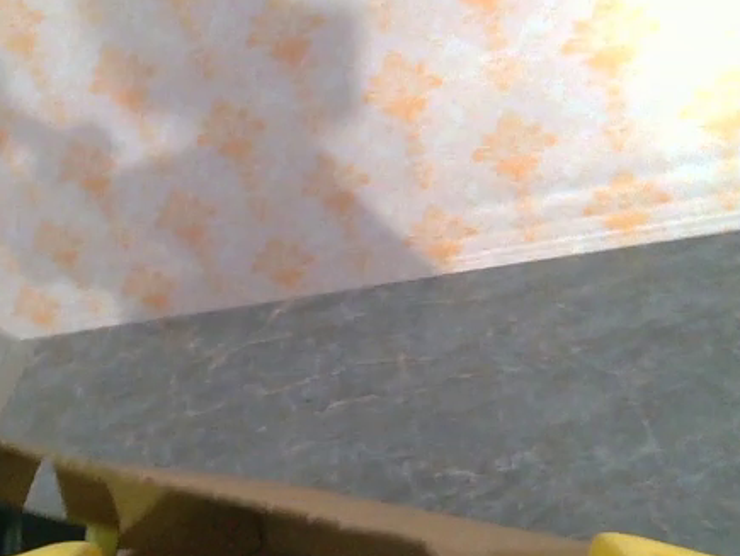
1. Which of the spot at (722,68) and the spot at (347,201) is the camera farther from?
spot at (347,201)
2. So how far is the spot at (218,310) from the spot at (347,201), in metres? A rough figure will do. Just the number.
0.18
3. the depth at the spot at (176,145), in metres? A rough figure will do. Just the number.
0.55
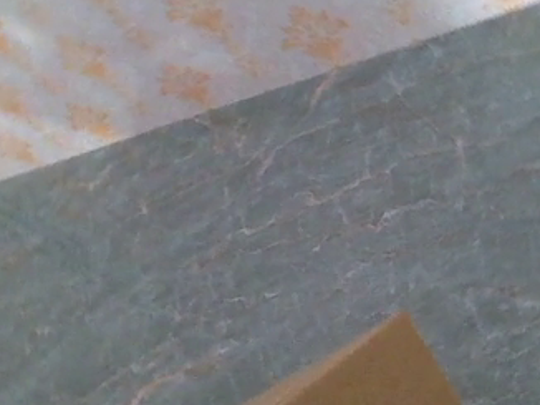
4. Which of the spot at (303,238) and the spot at (186,45) is the camera farther from?
spot at (186,45)
5. So how far is the spot at (303,238) from the spot at (35,319), in metres? A rough figure will do. Just the number.
0.30
6. the depth at the spot at (201,361), in metres? A rough figure will do. Just the number.
0.43
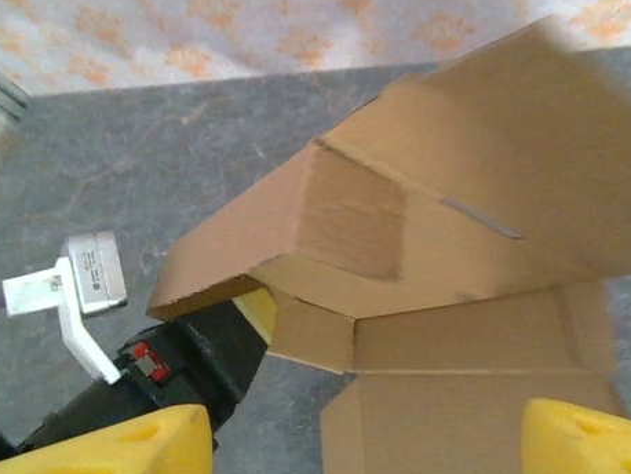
7. Which of the spot at (3,55) and the spot at (277,22) is the camera farther from?
spot at (3,55)
8. So how far is the spot at (200,455) from the spot at (3,55), in metres? A rough figure will do. Just the number.
0.73
9. the depth at the spot at (248,414), in metres? A rough figure will do. Just the number.
0.45
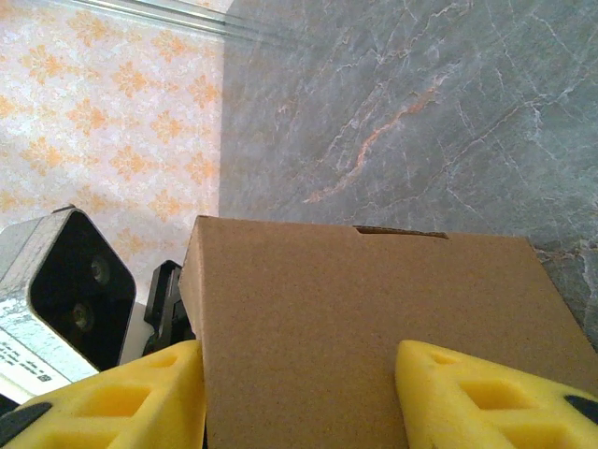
10. Which of the spot at (118,135) and the spot at (400,77) is the camera farther from?
spot at (118,135)
11. So how far is the spot at (510,194) from the spot at (143,409), in metres? A rough figure will do. Just the number.
0.16
12. the depth at the spot at (308,285), in metres? A rough figure will do. Just the number.
0.10
